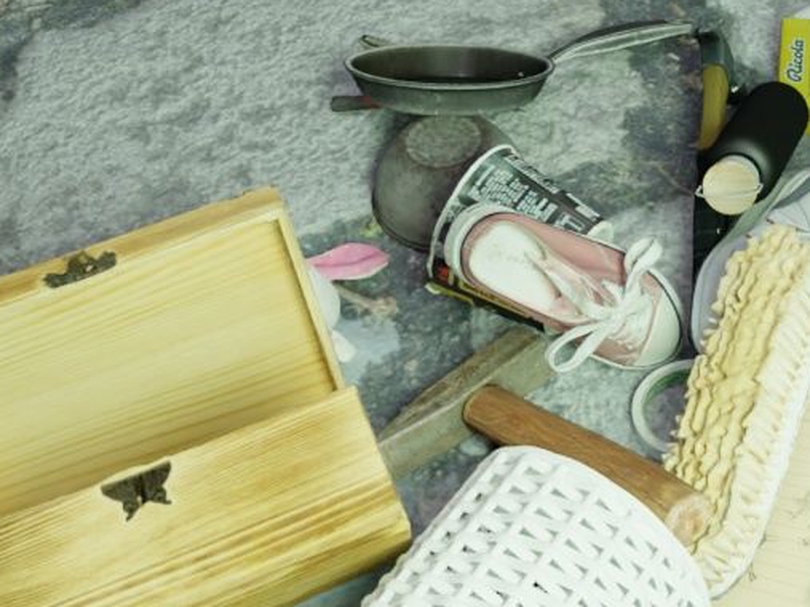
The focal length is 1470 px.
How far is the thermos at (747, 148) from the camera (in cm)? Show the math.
Edges: (796, 89), (711, 209)
Real size across the line of sight: about 12.1 cm
Size in the image = sqrt((796 - 711)^2 + (209 - 89)^2) = 147 px
Depth = focal length * real size / size in the image = 1470 * 12.1 / 147 = 121.0 cm
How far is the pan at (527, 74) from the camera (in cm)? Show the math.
Edges: (356, 53), (694, 33)
Real size across the line of sight: about 31.2 cm
Size in the image = sqrt((694 - 356)^2 + (53 - 33)^2) = 339 px
Depth = focal length * real size / size in the image = 1470 * 31.2 / 339 = 135.3 cm
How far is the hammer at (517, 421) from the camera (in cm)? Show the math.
Edges: (377, 434), (710, 512)
Real size across the line of sight: about 24.2 cm
Size in the image = sqrt((710 - 377)^2 + (512 - 434)^2) = 342 px
Depth = focal length * real size / size in the image = 1470 * 24.2 / 342 = 104.0 cm
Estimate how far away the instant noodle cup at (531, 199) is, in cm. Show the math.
Edges: (536, 167), (438, 294)
Real size across the line of sight: about 13.0 cm
Size in the image = sqrt((536 - 438)^2 + (294 - 167)^2) = 160 px
Depth = focal length * real size / size in the image = 1470 * 13.0 / 160 = 119.4 cm
